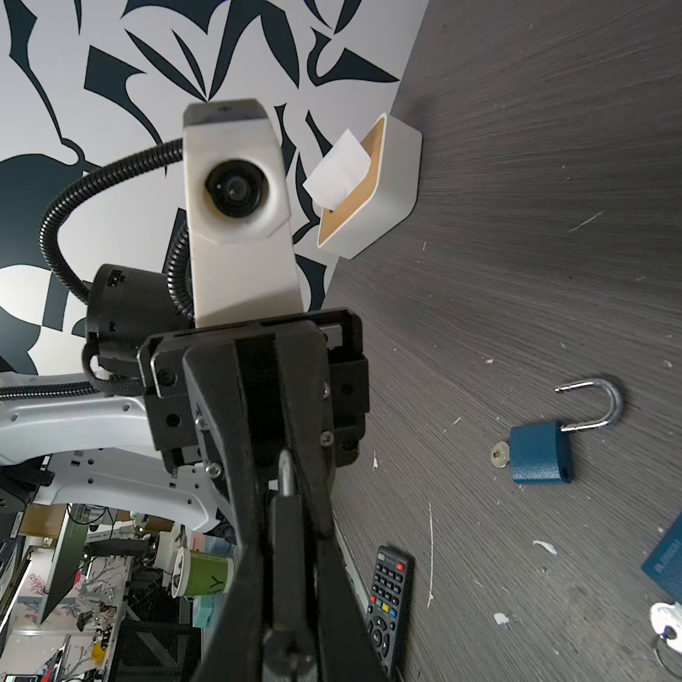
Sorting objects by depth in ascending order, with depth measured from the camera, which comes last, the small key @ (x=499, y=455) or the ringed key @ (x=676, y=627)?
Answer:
the small key
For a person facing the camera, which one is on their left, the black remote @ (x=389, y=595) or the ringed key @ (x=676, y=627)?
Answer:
the ringed key
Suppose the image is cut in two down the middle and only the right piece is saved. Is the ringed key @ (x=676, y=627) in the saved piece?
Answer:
yes
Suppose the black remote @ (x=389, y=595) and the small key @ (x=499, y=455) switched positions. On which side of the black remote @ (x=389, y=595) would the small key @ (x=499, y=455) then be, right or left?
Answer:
left
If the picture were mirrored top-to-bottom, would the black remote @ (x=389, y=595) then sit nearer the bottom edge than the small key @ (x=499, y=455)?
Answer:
no
